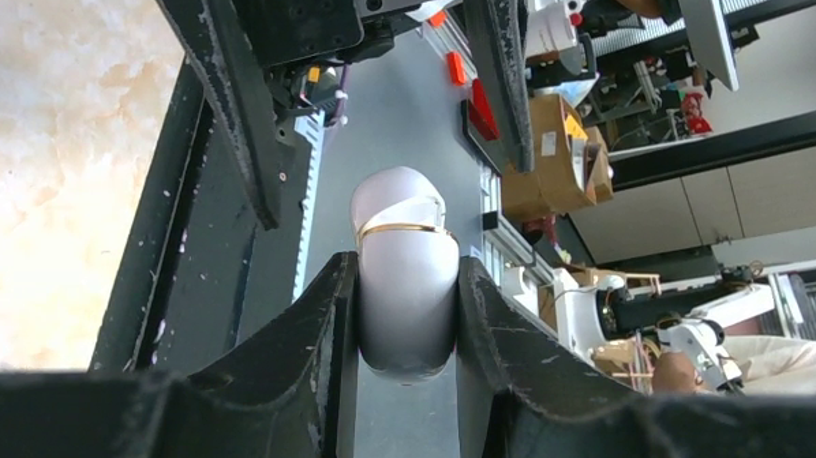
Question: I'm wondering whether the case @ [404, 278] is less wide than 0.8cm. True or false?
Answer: false

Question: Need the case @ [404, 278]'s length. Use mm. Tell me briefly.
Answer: In real life, the case @ [404, 278] is about 48mm long.

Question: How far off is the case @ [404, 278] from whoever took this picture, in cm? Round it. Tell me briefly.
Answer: The case @ [404, 278] has a depth from the camera of 12cm.

